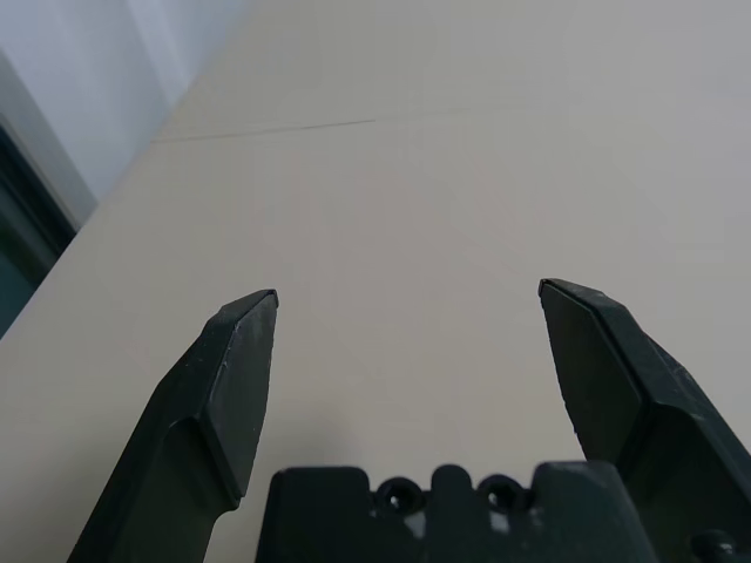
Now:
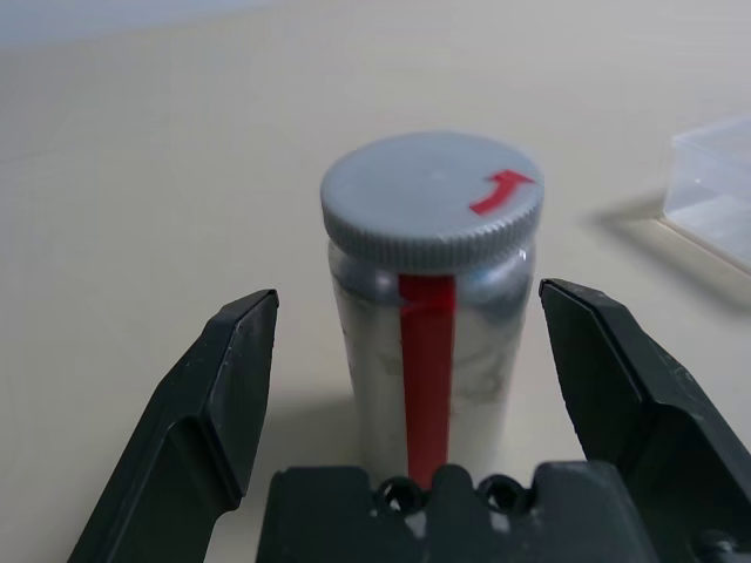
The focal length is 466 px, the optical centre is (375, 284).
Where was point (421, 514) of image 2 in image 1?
on the gripper
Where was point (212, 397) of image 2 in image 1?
on the gripper
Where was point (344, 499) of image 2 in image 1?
on the gripper
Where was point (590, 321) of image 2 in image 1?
on the gripper
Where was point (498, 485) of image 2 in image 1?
on the gripper
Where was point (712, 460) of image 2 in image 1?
on the gripper
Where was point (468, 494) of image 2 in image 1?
on the gripper
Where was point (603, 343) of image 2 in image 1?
on the gripper
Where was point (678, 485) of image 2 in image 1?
on the gripper
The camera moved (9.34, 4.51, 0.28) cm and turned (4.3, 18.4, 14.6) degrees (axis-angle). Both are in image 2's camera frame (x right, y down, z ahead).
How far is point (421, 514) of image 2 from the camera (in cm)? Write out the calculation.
Match in image 1: it moves with the camera, so can't triangulate
Estimated depth ≈ 5.9 cm
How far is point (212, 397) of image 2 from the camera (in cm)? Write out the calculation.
Match in image 1: it moves with the camera, so can't triangulate
Estimated depth ≈ 8.0 cm
